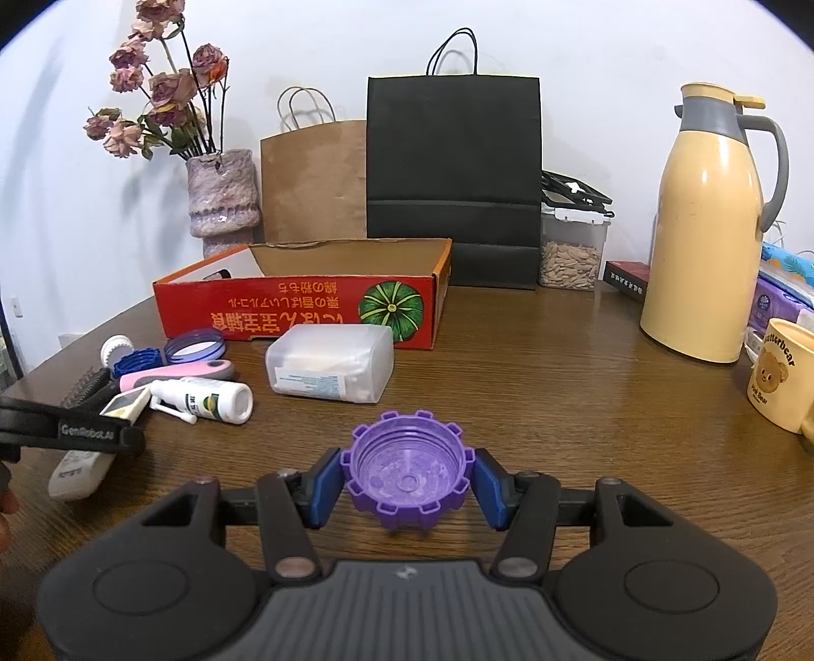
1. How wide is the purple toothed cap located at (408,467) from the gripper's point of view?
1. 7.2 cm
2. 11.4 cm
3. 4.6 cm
3. 4.6 cm
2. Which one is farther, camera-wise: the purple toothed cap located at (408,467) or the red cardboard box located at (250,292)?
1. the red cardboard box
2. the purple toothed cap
1. the red cardboard box
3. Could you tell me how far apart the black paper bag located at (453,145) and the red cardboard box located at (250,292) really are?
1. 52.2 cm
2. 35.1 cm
2. 35.1 cm
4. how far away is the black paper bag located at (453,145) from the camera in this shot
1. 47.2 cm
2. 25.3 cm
1. 47.2 cm
